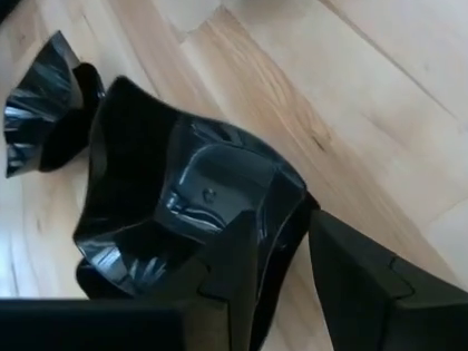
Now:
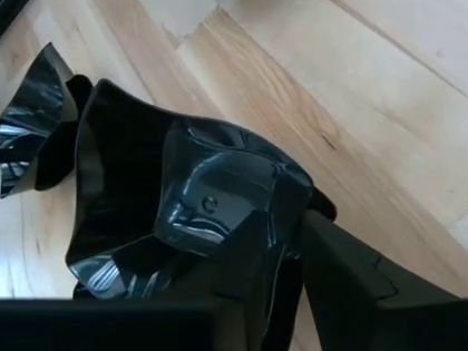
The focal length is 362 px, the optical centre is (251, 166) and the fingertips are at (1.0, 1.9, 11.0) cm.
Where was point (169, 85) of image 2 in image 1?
[173, 78]
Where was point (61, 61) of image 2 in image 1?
[69, 50]
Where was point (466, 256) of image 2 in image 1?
[435, 256]
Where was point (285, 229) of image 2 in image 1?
[277, 223]
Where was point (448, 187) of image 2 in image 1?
[424, 192]
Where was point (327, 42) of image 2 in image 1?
[323, 49]
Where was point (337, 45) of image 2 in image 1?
[332, 52]
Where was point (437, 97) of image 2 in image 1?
[420, 109]
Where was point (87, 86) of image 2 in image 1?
[93, 75]
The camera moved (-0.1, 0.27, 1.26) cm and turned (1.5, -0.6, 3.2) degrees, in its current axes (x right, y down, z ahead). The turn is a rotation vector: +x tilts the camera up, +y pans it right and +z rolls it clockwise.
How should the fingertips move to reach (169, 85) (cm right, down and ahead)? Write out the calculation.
Match in image 1: (173, 78)
Lens distortion: small
With the camera's turn undone = (173, 78) rotated by (-1.5, 0.6, -3.2) degrees = (173, 92)
Parallax in y = 92 - 85 = 7 px, too small to triangulate
Estimated depth ≈ 24.7 cm
Right of the camera = (x - centre x) · depth / focal length = (169 - 251) · 24.7 / 362 = -5.6 cm
Down from the camera = (y - centre y) · depth / focal length = (85 - 166) · 24.7 / 362 = -5.5 cm
Offset = (right, down, depth) - fingertips = (-5.6, -5.5, 24.7) - (1.0, 1.9, 11.0) = (-6.6, -7.4, 13.7) cm
If I closed now, would that point be between the fingertips? no
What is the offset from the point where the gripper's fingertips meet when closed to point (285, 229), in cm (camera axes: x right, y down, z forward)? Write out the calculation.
Match in image 1: (277, 223)
Lens distortion: small
With the camera's turn undone = (277, 223) rotated by (-1.5, 0.6, -3.2) degrees = (284, 231)
Parallax in y = 231 - 229 = 2 px, too small to triangulate
Estimated depth ≈ 11.1 cm
Right of the camera = (x - centre x) · depth / focal length = (285 - 251) · 11.1 / 362 = 1.0 cm
Down from the camera = (y - centre y) · depth / focal length = (229 - 166) · 11.1 / 362 = 1.9 cm
Offset = (right, down, depth) - fingertips = (1.0, 1.9, 11.1) - (1.0, 1.9, 11.0) = (0.0, 0.0, 0.1) cm
If I closed now, would that point be between the fingertips? yes
